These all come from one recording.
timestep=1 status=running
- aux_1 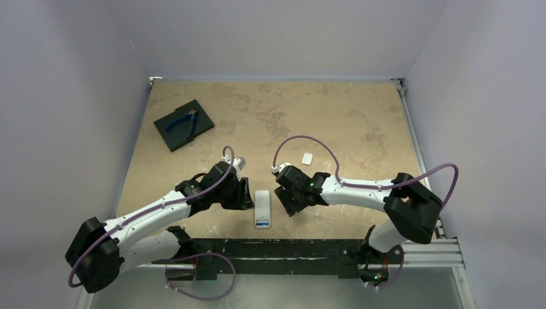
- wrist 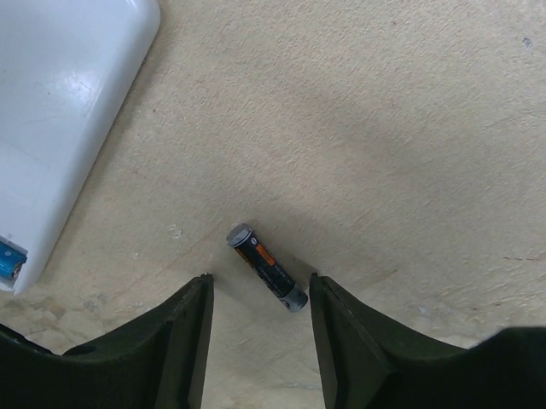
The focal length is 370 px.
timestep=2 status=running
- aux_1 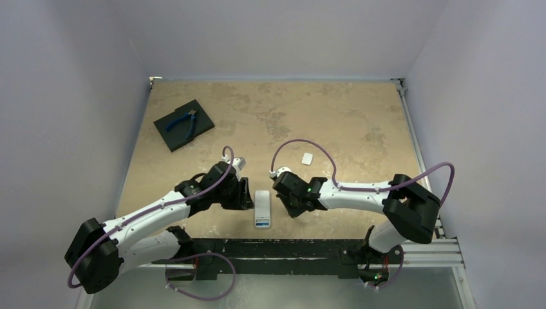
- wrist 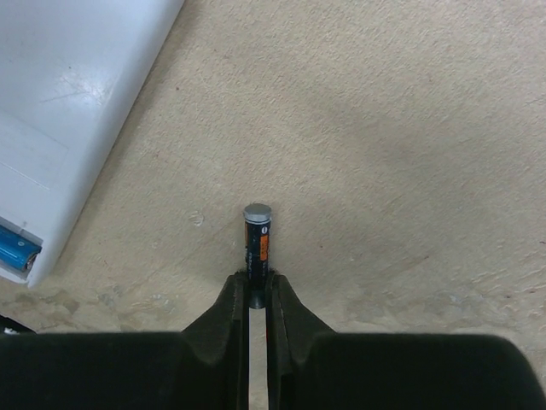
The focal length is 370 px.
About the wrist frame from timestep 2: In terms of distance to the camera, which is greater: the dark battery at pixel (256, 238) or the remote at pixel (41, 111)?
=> the dark battery
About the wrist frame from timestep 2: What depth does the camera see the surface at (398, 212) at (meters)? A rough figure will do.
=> Roughly 0.14 meters from the viewpoint.
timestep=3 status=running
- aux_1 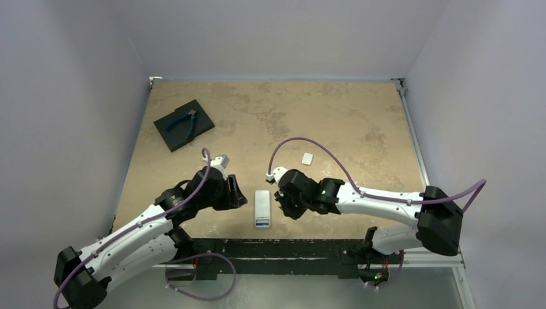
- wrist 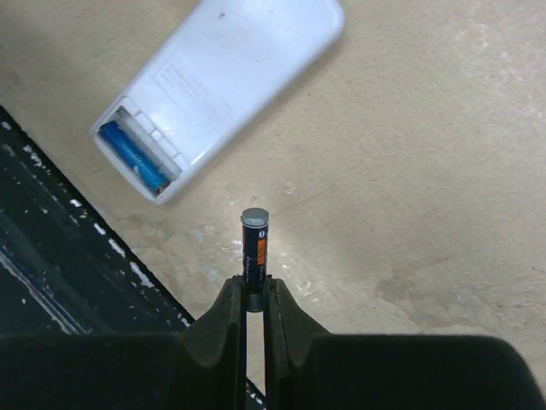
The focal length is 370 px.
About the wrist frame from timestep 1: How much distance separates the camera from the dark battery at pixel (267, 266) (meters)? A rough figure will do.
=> It's roughly 0.14 meters from the lens.
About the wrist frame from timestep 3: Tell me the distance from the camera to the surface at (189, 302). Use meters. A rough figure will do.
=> The camera is 0.22 meters from the surface at (189, 302).
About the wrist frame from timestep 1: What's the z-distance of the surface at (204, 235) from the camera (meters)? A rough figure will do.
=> It's about 0.15 meters away.
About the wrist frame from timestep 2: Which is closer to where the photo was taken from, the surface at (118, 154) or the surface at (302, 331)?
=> It's the surface at (302, 331).
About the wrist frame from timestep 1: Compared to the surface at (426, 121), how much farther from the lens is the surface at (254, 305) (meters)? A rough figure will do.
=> It's 0.03 meters farther away.
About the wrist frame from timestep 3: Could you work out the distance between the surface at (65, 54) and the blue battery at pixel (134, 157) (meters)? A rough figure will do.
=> My estimate is 0.07 meters.
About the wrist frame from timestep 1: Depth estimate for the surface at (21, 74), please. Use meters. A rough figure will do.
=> The depth is 0.11 meters.
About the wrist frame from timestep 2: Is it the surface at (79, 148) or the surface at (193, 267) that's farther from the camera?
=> I think the surface at (193, 267).
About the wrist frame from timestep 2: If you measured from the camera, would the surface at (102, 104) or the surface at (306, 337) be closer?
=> The surface at (306, 337) is in front.
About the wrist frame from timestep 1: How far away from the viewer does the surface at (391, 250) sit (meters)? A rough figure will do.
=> Estimated at 0.15 meters.
